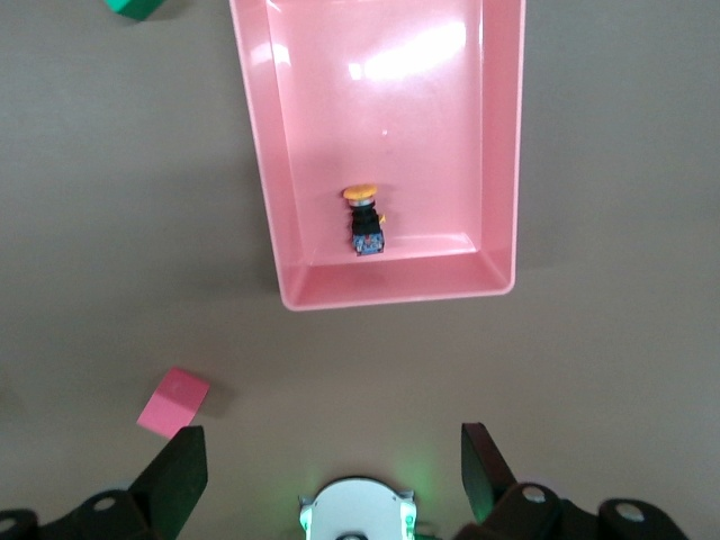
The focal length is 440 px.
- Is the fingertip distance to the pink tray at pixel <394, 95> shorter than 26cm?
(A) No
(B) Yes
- A
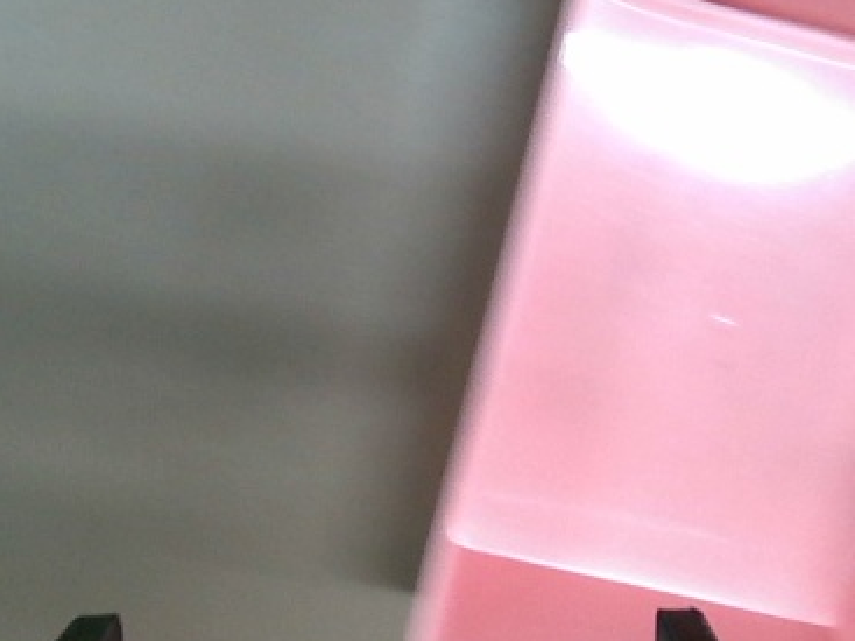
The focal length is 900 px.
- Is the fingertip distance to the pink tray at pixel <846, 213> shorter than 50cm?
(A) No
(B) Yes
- B
